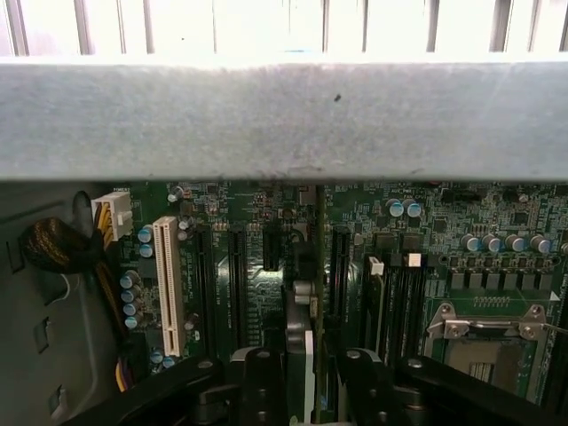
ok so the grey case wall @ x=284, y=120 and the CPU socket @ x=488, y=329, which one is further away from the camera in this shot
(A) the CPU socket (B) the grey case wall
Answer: A
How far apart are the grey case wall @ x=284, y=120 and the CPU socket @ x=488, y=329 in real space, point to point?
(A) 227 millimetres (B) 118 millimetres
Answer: A
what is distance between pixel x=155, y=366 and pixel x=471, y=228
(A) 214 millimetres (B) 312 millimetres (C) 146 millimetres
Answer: A
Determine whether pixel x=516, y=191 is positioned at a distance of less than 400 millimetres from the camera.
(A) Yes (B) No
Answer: A
